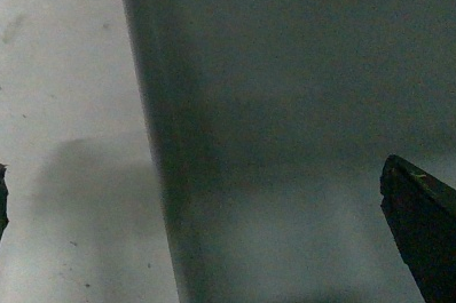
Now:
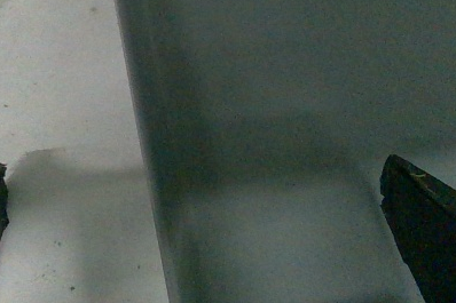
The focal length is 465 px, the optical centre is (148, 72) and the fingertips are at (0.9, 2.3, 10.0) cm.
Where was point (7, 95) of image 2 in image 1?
[26, 106]
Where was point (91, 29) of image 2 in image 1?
[103, 44]
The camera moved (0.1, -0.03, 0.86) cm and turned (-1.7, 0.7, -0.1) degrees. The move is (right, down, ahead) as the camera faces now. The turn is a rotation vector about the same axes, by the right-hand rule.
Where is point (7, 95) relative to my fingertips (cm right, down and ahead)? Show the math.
Match in image 1: (26, 106)
Lens distortion: small
Without the rotation = (26, 106) rotated by (1.7, -0.7, 0.1) degrees = (20, 92)
Parallax in x = 20 − 7 = 13 px
Pixels from centre = 20 − 148 = -128 px
Depth = (focal length × move right − pixels from centre × move ahead) / parallax = (465 × 0.1 − (-128) × 0.86) / 13 = (46.5 − (-110.08)) / 13 = 156.58 / 13 = 12.0 cm
Right of the camera = (x − centre x) × depth / focal length = (7 − 148) × 12.0 / 465 = -3.6 cm
Down from the camera = (y − centre y) × depth / focal length = (95 − 72) × 12.0 / 465 = 0.6 cm
From the fingertips = (right, down, depth) − fingertips = (-3.6, 0.6, 12.0) − (0.9, 2.3, 10.0) = (-4.5, -1.7, 2.0) cm
If I closed now, would that point be between the fingertips? no
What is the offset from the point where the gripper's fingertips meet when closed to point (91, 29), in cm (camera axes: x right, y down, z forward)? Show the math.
Match in image 1: (103, 44)
Lens distortion: small
Without the rotation = (103, 44) rotated by (1.7, -0.7, 0.1) degrees = (97, 30)
Parallax in x = 97 − 91 = 6 px, too small to triangulate
Estimated depth ≈ 13.4 cm
Right of the camera = (x − centre x) × depth / focal length = (91 − 148) × 13.4 / 465 = -1.6 cm
Down from the camera = (y − centre y) × depth / focal length = (29 − 72) × 13.4 / 465 = -1.2 cm
From the fingertips = (right, down, depth) − fingertips = (-1.6, -1.2, 13.4) − (0.9, 2.3, 10.0) = (-2.5, -3.5, 3.4) cm
If I closed now, would that point be between the fingertips? no
